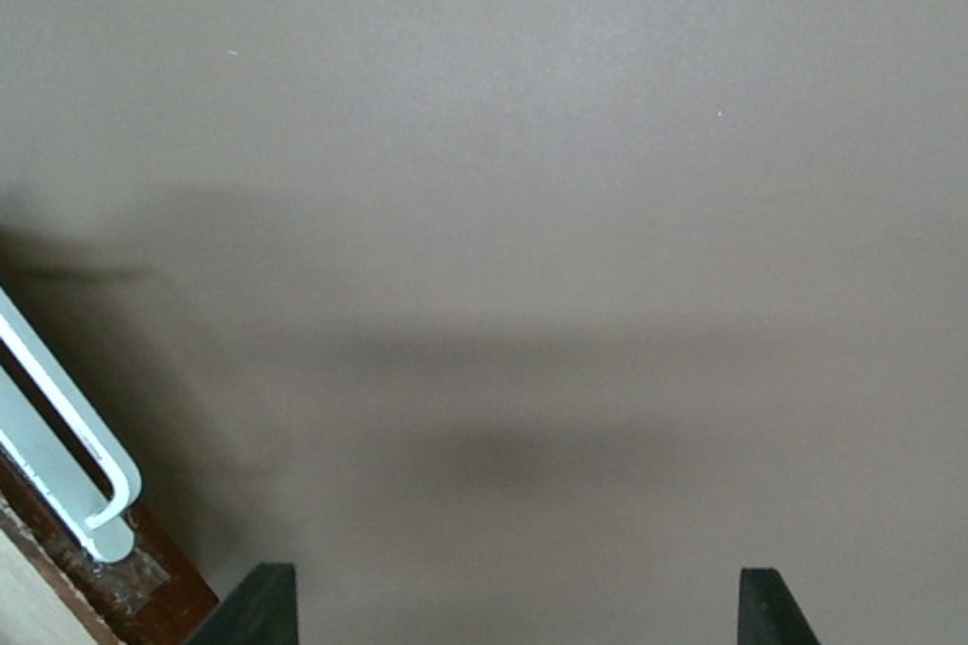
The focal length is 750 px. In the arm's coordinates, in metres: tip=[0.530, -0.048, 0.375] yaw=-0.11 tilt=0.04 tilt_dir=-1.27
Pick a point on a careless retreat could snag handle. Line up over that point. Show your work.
Careless retreat could snag handle: at (39, 396)
Going straight down, the gripper lands at: (537, 262)
Gap right in the image ≈ -0.275 m
Gap up in the image ≈ -0.049 m
Image right, in the arm's axes = (cos(yaw), sin(yaw)) = (cos(-0.11), sin(-0.11)) = (0.994, -0.110)
Image up, in the arm's axes = (-sin(yaw), cos(yaw)) = (0.110, 0.994)
Move = gap right × image right + gap up × image up = -0.275 × (0.994, -0.110) + (-0.049) × (0.110, 0.994) = (-0.279, -0.018) m
Target = tip + move = (0.530, -0.048) + (-0.279, -0.018) = (0.251, -0.066) m
Distance to move = √((-0.279)² + (-0.018)²) = 0.280 m
Lined up before the move (within 0.02 m)? 0.280 ≥ 0.02, so no
